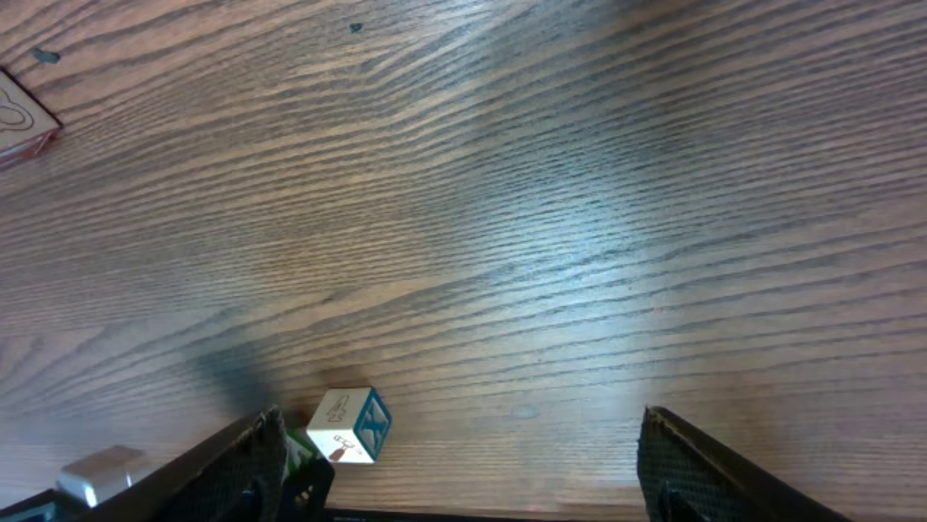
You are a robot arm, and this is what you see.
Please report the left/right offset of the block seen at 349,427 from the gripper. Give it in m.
0.058 m left
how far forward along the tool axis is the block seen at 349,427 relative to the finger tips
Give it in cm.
11.4 cm
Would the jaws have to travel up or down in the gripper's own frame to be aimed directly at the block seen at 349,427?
down
